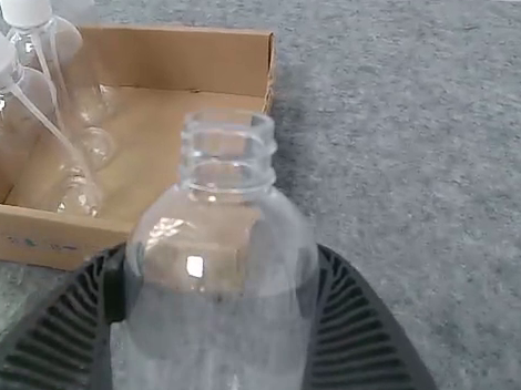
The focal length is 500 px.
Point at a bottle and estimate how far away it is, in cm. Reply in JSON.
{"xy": [221, 266], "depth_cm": 10.5}
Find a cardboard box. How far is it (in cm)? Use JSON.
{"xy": [176, 72], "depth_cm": 35.3}
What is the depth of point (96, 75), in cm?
35.3
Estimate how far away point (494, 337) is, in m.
0.229
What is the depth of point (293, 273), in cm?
10.9
